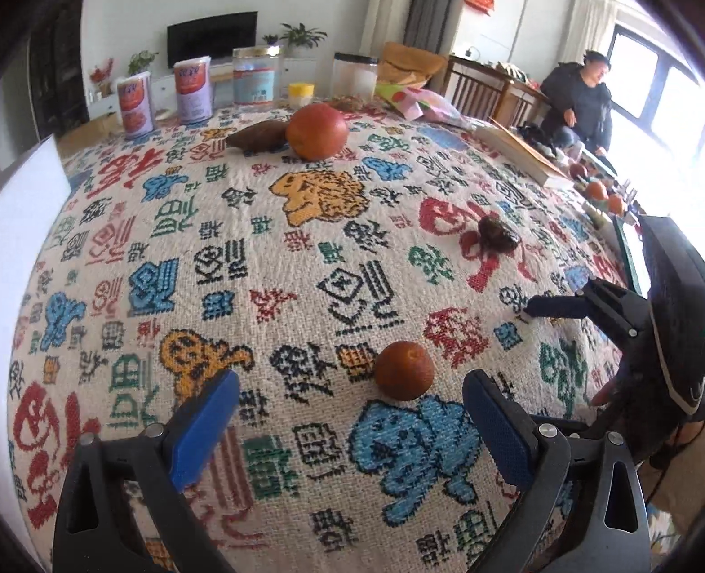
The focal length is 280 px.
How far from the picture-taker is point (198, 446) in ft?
0.22

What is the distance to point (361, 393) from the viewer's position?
0.14 meters

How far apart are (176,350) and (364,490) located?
0.13 metres

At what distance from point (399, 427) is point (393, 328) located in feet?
0.20

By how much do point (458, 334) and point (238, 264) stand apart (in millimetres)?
161

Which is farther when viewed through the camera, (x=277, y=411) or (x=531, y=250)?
(x=531, y=250)

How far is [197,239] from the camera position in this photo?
0.647 feet

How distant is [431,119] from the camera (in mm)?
469

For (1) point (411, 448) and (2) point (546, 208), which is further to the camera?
(2) point (546, 208)

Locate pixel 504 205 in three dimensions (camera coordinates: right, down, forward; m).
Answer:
(0.196, -0.106, 0.308)

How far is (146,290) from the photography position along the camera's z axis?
16.0cm

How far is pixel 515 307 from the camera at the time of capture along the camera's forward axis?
200mm

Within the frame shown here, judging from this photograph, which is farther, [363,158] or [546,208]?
[546,208]

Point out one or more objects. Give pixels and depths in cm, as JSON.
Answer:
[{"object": "small round orange tangerine", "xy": [404, 369], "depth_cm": 13.0}]

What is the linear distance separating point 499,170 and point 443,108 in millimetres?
201

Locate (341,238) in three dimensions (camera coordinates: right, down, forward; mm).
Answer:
(-9, -38, 218)

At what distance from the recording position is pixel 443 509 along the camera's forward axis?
104mm

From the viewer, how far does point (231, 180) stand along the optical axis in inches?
9.79
